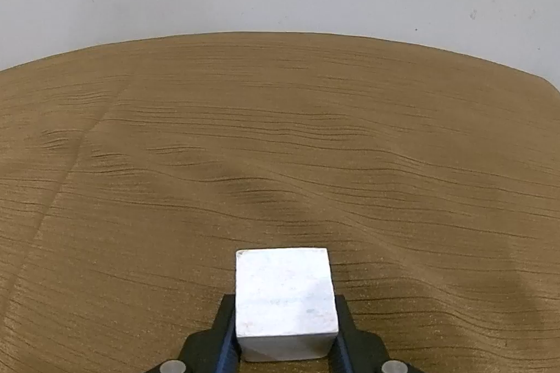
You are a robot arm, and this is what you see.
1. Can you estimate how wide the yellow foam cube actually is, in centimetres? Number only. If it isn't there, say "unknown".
unknown
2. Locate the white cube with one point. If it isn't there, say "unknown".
column 286, row 291
